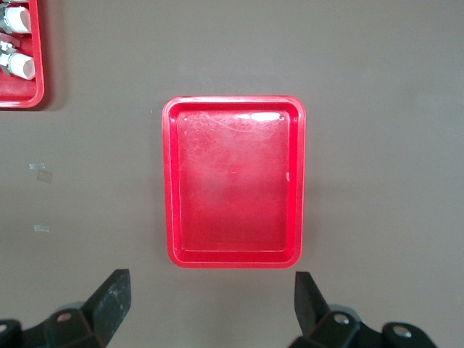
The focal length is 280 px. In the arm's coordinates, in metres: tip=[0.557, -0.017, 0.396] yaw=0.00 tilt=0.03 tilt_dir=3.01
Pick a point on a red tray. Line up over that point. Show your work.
Red tray: at (232, 188)
Going straight down, the gripper lands at: (232, 182)
Offset right in the image ≈ -0.001 m
Offset up in the image ≈ -0.013 m
Image right, in the arm's axes = (cos(yaw), sin(yaw)) = (cos(0.00), sin(0.00)) = (1.000, 0.000)
Image up, in the arm's axes = (-sin(yaw), cos(yaw)) = (0.000, 1.000)
Move = offset right × image right + offset up × image up = -0.001 × (1.000, 0.000) + (-0.013) × (0.000, 1.000) = (-0.001, -0.013) m
Target = tip + move = (0.557, -0.017) + (-0.001, -0.013) = (0.556, -0.030) m
Distance to move = √((-0.001)² + (-0.013)²) = 0.013 m
Lined up before moving (within 0.02 m)? 0.013 < 0.02, so yes
